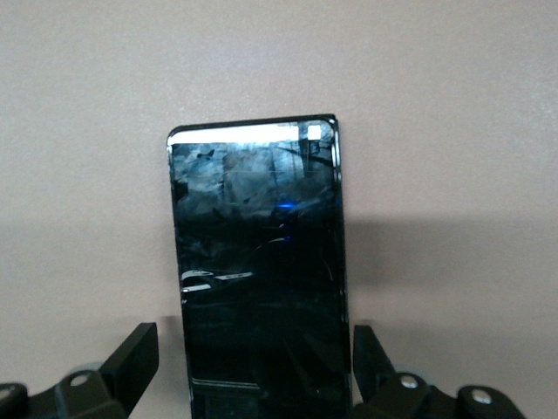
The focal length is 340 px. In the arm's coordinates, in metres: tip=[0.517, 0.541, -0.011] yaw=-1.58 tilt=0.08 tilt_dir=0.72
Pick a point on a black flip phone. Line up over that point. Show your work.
Black flip phone: pixel (256, 183)
Going straight down, the gripper lands at: (258, 333)
Error right in the image ≈ 0.002 m
Error up in the image ≈ 0.072 m
Image right, in the arm's axes = (cos(yaw), sin(yaw)) = (cos(-1.58), sin(-1.58)) = (-0.009, -1.000)
Image up, in the arm's axes = (-sin(yaw), cos(yaw)) = (1.000, -0.009)
Move = error right · image right + error up · image up = 0.002 · (-0.009, -1.000) + 0.072 · (1.000, -0.009) = (0.072, -0.003) m
Target = tip + move = (0.517, 0.541) + (0.072, -0.003) = (0.589, 0.538) m
Distance to move = √(0.072² + (-0.003)²) = 0.072 m
Already lined up (within 0.02 m)? 0.072 ≥ 0.02, so no
